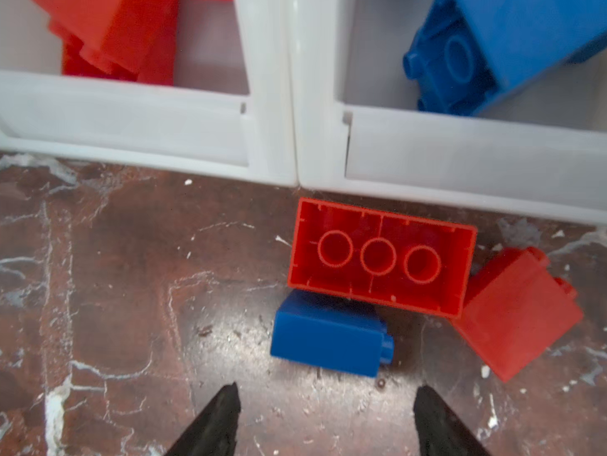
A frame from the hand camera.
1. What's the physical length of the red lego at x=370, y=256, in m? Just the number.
0.064
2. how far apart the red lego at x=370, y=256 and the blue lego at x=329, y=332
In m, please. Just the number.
0.030
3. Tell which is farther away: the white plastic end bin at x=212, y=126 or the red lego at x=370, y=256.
red lego
